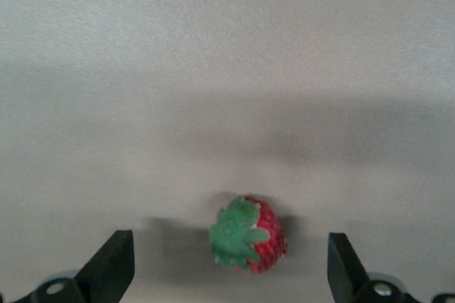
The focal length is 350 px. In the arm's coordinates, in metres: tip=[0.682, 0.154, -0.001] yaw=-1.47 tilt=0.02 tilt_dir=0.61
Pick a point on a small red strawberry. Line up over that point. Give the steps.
Small red strawberry: pixel (248, 241)
Spot straight below the gripper: (234, 241)
Gap right in the image ≈ 0.007 m
Gap up in the image ≈ 0.007 m
Image right, in the arm's axes = (cos(yaw), sin(yaw)) = (cos(-1.47), sin(-1.47)) = (0.101, -0.995)
Image up, in the arm's axes = (-sin(yaw), cos(yaw)) = (0.995, 0.101)
Move = gap right × image right + gap up × image up = 0.007 × (0.101, -0.995) + 0.007 × (0.995, 0.101) = (0.008, -0.006) m
Target = tip + move = (0.682, 0.154) + (0.008, -0.006) = (0.690, 0.148) m
Length of the move = √(0.008² + (-0.006)²) = 0.010 m
Lined up before the move (within 0.02 m)? 0.010 < 0.02, so yes
